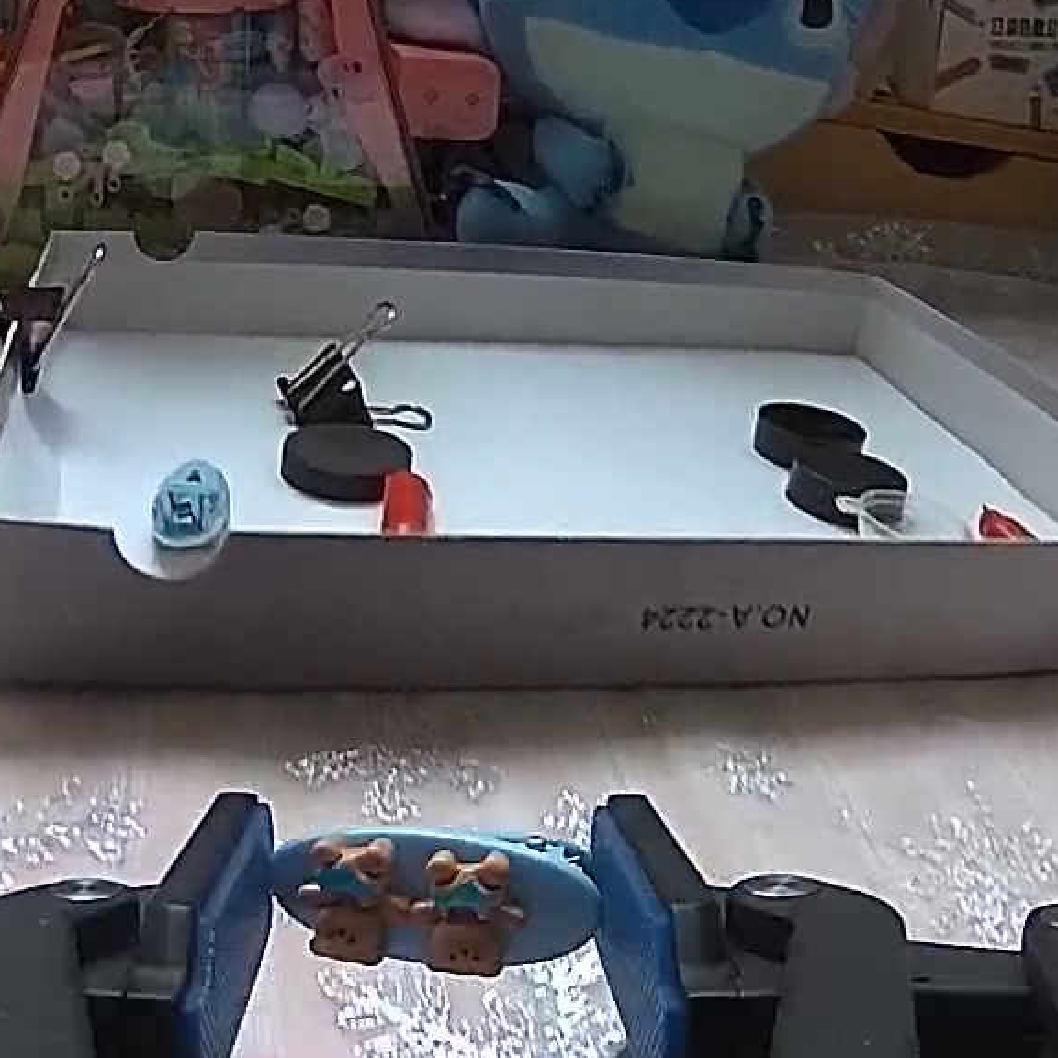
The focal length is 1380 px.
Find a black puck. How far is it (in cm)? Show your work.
Location: (333, 463)
Endpoints: (280, 463), (412, 463)
Span in the image = 412 - 280 = 132 px
Real span ~ 3.3 cm
Depth = focal length * real span / span in the image = 1380 * 3.3 / 132 = 34.5 cm
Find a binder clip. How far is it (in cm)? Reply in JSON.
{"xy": [26, 322], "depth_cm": 34.6}
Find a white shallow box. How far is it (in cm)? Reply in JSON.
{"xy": [629, 588], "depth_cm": 26.3}
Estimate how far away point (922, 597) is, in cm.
27.9
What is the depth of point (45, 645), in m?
0.25
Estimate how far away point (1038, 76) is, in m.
0.62
